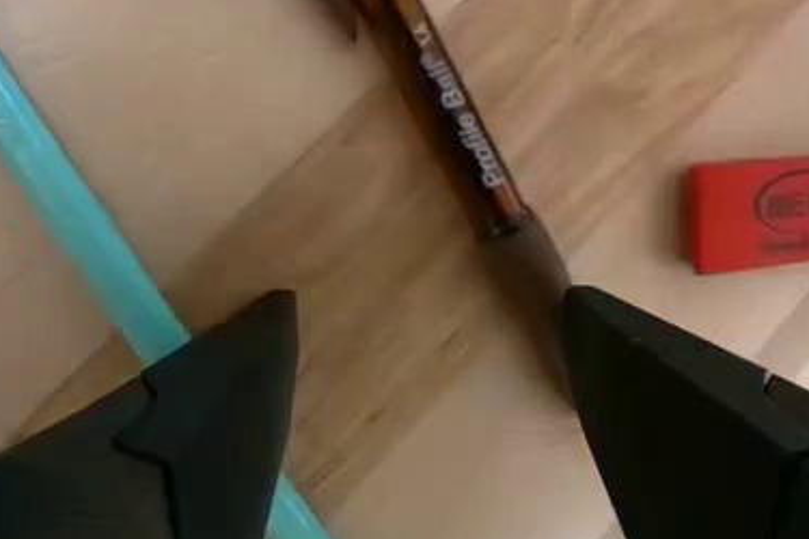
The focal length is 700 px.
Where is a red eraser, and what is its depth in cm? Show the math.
Position in the image: (788, 212)
Opposite edges: (779, 159), (787, 264)
Size in the image = sqrt((787 - 779)**2 + (264 - 159)**2) = 105 px
Actual size ~ 1.9 cm
Distance = focal length * actual size / size in the image = 700 * 1.9 / 105 = 12.7 cm
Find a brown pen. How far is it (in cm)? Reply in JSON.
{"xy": [408, 44], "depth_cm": 10.7}
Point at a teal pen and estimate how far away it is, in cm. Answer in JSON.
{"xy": [20, 175], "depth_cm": 9.4}
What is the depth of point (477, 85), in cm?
11.5
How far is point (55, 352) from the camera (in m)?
0.10
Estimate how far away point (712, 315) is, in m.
0.13
